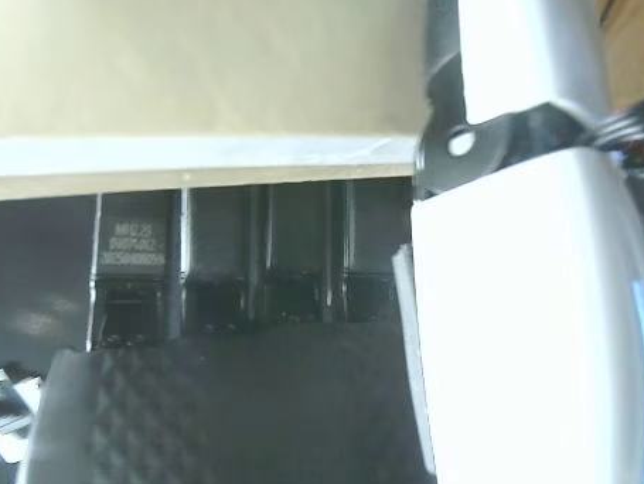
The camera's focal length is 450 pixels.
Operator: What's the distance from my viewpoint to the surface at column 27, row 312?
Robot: 0.534 meters.
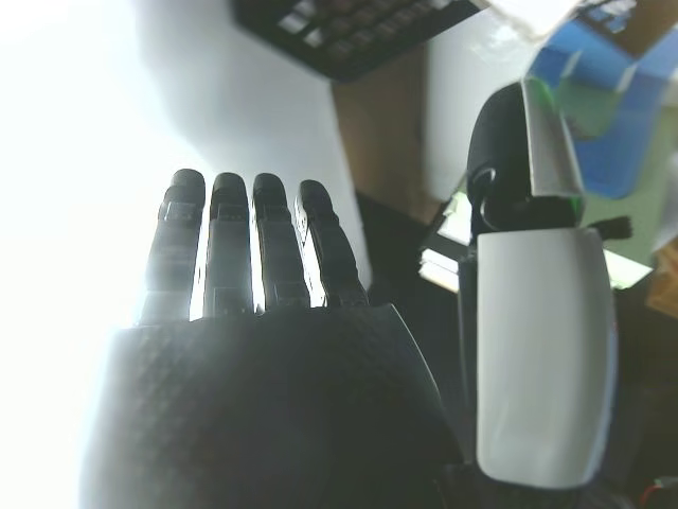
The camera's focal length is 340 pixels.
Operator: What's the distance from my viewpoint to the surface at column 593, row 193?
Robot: 0.267 meters.
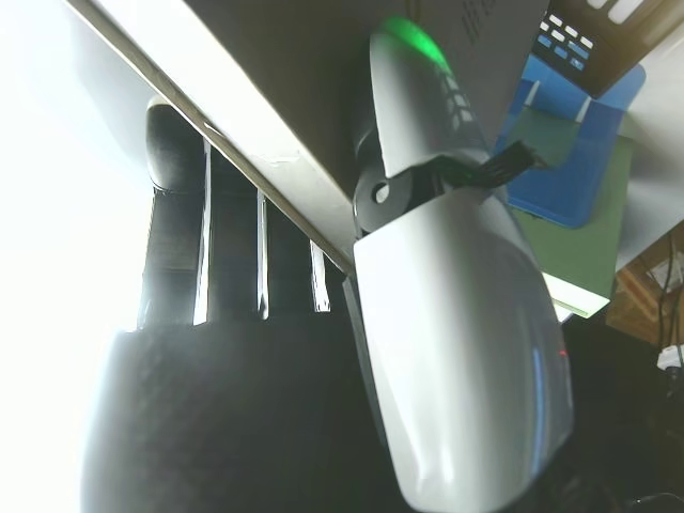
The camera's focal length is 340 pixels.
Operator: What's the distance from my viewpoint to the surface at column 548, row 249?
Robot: 0.265 meters.
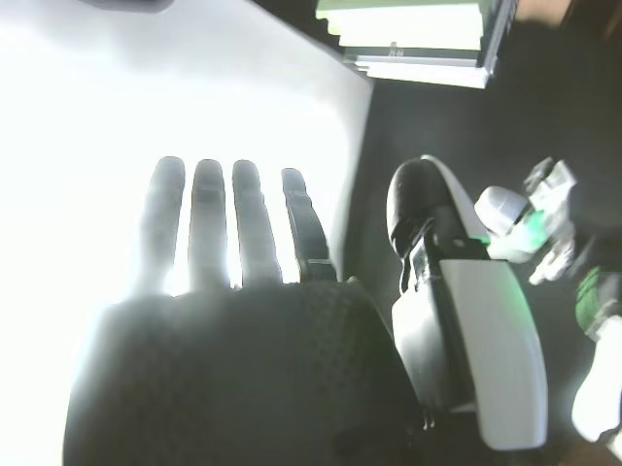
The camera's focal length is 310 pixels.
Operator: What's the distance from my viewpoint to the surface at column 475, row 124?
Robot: 0.737 meters.
